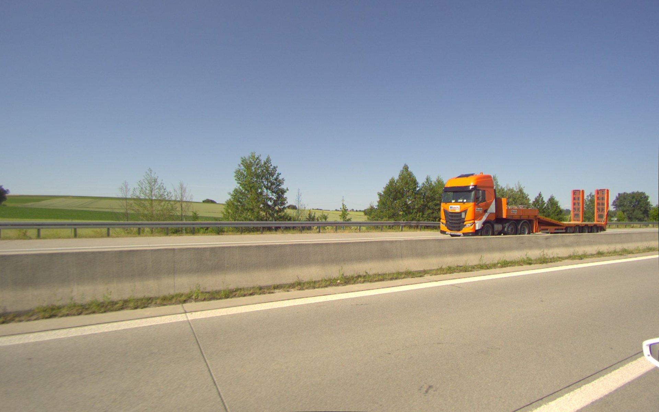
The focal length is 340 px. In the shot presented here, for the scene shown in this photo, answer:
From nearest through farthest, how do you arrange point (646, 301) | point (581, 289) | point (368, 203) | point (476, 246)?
point (646, 301)
point (581, 289)
point (476, 246)
point (368, 203)

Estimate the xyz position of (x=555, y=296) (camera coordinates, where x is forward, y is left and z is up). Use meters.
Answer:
(5.99, -3.96, -1.49)

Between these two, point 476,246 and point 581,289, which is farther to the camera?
point 476,246

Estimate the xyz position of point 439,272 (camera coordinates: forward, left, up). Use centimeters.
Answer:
(808, -256, -147)

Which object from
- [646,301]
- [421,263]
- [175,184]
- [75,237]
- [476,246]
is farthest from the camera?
[175,184]

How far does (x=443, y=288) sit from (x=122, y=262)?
5.53 m

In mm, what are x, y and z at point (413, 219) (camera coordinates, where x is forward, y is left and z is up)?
(27326, -6605, -859)

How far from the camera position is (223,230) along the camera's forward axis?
19849mm

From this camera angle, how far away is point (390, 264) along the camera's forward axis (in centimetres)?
785

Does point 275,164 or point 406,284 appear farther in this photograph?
point 275,164

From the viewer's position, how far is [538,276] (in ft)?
25.8

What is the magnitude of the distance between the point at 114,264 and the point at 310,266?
339 centimetres

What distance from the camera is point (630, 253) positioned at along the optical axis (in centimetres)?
1264

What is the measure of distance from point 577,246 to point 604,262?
245 cm

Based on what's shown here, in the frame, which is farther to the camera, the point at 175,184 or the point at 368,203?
the point at 368,203

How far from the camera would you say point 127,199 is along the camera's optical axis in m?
22.3

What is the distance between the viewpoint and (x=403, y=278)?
7352mm

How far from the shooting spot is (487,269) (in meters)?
8.63

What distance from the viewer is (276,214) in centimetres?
2433

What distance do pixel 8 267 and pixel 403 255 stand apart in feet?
23.4

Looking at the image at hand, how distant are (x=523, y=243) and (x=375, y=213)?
21928 millimetres

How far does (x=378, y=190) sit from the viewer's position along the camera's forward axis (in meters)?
34.3

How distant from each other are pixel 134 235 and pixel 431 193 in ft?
84.5
